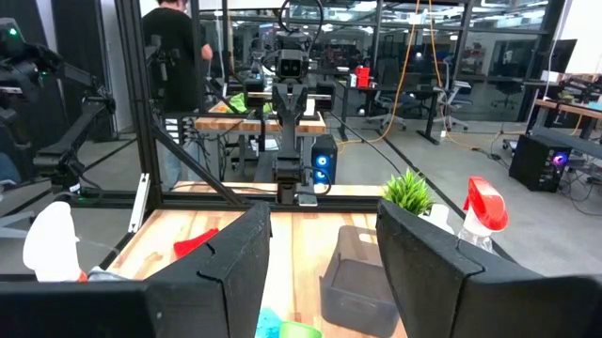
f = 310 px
What's the spatial distance between point (x=235, y=102) and point (x=538, y=188), in metres? Format: JSON
Answer:
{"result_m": 3.0}
What's the spatial distance between point (x=425, y=84) and point (x=349, y=301), in metres? Format: JSON
Answer:
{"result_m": 4.5}
What's the spatial distance between point (x=102, y=145) and point (x=409, y=229), in metres? Format: JSON
Answer:
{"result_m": 4.1}
Tell me how far into the scene point (x=235, y=102) sits, measured from the camera. Measure in metres. Format: JSON
Answer:
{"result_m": 2.0}
